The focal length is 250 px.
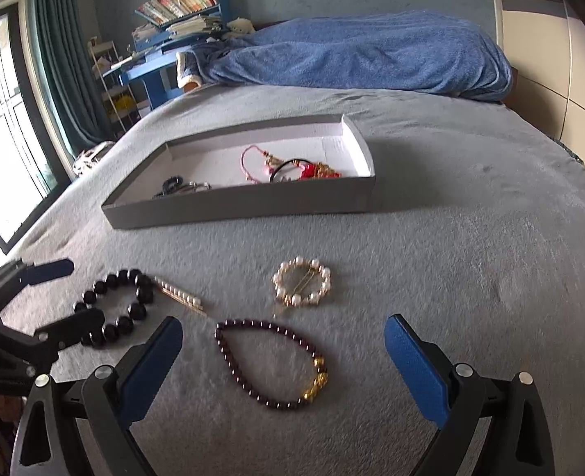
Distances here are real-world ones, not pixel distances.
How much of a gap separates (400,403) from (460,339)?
0.189 ft

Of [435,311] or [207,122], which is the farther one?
[207,122]

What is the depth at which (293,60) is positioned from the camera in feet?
2.669

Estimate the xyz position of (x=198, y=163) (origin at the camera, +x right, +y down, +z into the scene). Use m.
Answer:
(-0.140, -0.113, 0.348)

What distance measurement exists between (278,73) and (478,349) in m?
1.030

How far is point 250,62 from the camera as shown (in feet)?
2.751

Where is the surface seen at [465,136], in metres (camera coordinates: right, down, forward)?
(0.332, -0.198, 0.371)

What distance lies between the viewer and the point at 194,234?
22.5 cm

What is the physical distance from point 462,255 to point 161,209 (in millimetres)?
274

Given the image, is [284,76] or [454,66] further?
[284,76]

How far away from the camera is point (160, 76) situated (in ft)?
4.954

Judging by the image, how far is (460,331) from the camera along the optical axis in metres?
0.126

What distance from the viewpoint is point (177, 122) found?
1.920 ft

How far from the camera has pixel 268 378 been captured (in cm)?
12.4

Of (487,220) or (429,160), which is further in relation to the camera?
(429,160)

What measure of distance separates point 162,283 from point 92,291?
0.080 metres

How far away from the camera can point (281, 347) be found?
13.8 centimetres

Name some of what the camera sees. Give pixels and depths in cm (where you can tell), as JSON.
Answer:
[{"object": "round pearl brooch", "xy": [301, 281], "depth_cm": 17.3}, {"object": "dark red small-bead bracelet", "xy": [272, 364]}]
